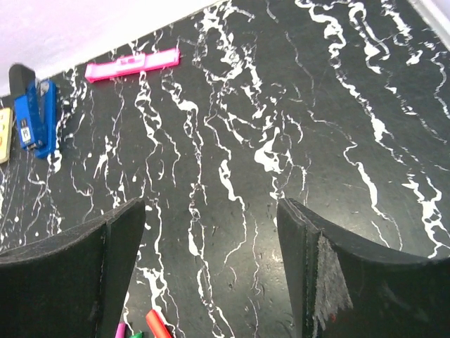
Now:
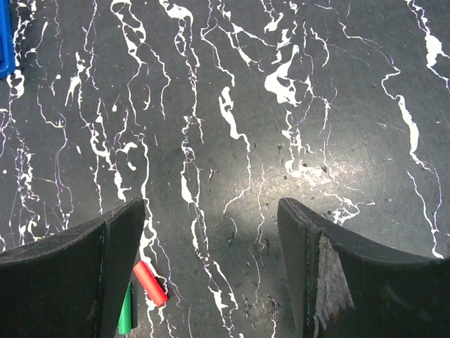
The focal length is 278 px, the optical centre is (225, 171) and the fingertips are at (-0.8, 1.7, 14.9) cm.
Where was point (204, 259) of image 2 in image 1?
[209, 305]
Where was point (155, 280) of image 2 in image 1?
[164, 328]
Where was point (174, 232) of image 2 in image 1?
[182, 281]
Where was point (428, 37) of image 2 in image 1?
[373, 120]
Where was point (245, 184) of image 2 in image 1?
[241, 237]
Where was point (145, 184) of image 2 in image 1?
[158, 240]
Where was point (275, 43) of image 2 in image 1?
[261, 126]
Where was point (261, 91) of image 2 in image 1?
[251, 163]
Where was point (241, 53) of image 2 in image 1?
[235, 134]
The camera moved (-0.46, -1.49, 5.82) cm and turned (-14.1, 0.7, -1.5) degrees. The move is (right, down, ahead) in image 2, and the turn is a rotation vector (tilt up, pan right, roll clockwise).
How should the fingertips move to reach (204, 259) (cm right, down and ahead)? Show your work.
Same point in image 1: (209, 305)
Lens distortion: small
Corrected for the turn = (209, 305) rotated by (14.1, -0.7, 1.5) degrees = (205, 228)
Shift in y = 228 - 259 = -31 px
Pixels from centre = 228 - 171 = 57 px
Depth = (focal length * move down - pixels from centre * move ahead) / shift = (278 * (-1.49) - 57 * 5.82) / (-31) = (-414.22 - 331.74) / (-31) = -745.96 / (-31) = 24.1 cm
Right of the camera = (x - centre x) * depth / focal length = (204 - 225) * 24.1 / 278 = -1.8 cm
Down from the camera = (y - centre y) * depth / focal length = (259 - 171) * 24.1 / 278 = 7.6 cm
From the fingertips = (right, down, depth) - fingertips = (-1.8, 7.6, 24.1) - (-0.8, 1.7, 14.9) = (-1.0, 5.9, 9.2) cm
Between the fingers? no
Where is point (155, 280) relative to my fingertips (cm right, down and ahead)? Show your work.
Same point in image 1: (164, 328)
Lens distortion: small
Corrected for the turn = (164, 328) rotated by (14.1, -0.7, 1.5) degrees = (164, 246)
Shift in y = 246 - 280 = -34 px
Pixels from centre = 246 - 171 = 75 px
Depth = (focal length * move down - pixels from centre * move ahead) / shift = (278 * (-1.49) - 75 * 5.82) / (-34) = (-414.22 - 436.5) / (-34) = -850.72 / (-34) = 25.0 cm
Right of the camera = (x - centre x) * depth / focal length = (155 - 225) * 25.0 / 278 = -6.3 cm
Down from the camera = (y - centre y) * depth / focal length = (280 - 171) * 25.0 / 278 = 9.8 cm
From the fingertips = (right, down, depth) - fingertips = (-6.3, 9.8, 25.0) - (-0.8, 1.7, 14.9) = (-5.5, 8.1, 10.1) cm
Between the fingers? no
